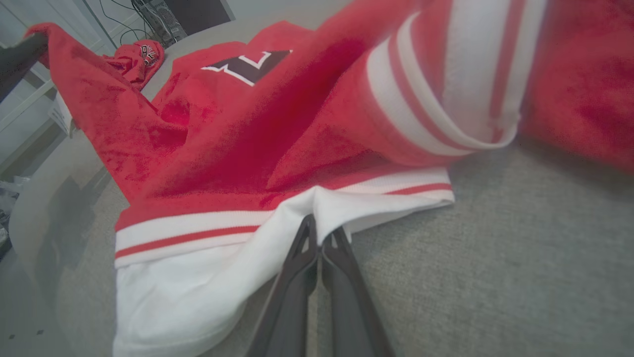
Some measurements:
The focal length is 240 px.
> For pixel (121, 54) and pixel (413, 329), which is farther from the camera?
Pixel (121, 54).
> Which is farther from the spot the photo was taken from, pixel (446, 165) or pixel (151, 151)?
Pixel (151, 151).
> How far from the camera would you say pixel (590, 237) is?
8.0 centimetres.
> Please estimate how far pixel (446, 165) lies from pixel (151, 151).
19.0 centimetres.
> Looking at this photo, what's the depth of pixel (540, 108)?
8.7 centimetres.
